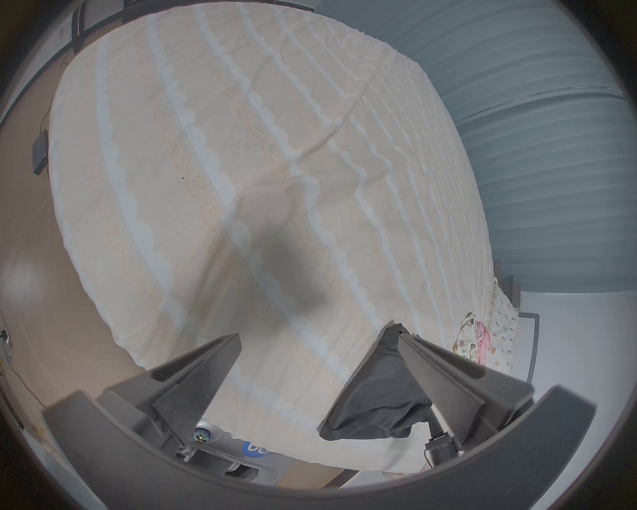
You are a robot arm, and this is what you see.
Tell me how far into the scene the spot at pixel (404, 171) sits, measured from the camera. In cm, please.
Approximately 27.7cm
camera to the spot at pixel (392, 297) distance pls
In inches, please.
Approximately 9.4in
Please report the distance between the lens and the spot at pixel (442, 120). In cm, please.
Approximately 52.8cm
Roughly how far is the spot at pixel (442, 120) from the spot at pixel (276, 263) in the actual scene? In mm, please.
Approximately 920mm
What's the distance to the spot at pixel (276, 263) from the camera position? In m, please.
Approximately 0.153m
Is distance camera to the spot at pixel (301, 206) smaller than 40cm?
Yes
